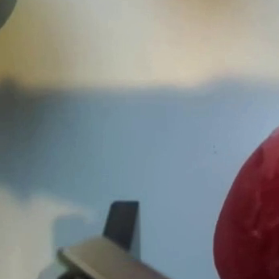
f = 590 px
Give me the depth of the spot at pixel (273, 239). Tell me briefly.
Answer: 171 mm, roughly.
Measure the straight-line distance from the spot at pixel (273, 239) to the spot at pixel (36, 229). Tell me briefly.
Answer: Roughly 108 mm.
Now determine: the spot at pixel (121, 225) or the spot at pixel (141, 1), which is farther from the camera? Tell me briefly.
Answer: the spot at pixel (141, 1)
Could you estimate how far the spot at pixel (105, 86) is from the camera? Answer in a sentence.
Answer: It's 239 mm away.
